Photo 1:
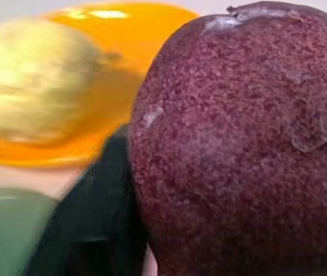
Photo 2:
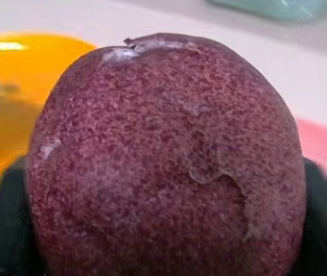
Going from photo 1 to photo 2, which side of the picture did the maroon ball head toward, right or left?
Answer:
left
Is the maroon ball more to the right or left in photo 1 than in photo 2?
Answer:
right
